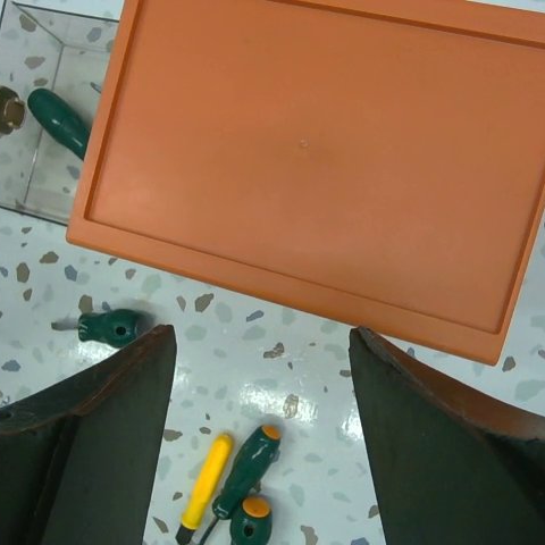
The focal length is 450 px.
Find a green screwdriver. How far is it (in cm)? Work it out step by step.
Location: (58, 120)
Endpoints: (49, 134), (73, 109)
Span in the image = sqrt((73 - 49)**2 + (134 - 109)**2) = 35 px
Actual span ~ 3.0 cm
Depth = focal length * actual span / span in the image = 450 * 3.0 / 35 = 38.6 cm
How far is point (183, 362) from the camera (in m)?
0.388
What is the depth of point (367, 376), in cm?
12.4
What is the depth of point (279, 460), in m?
0.374
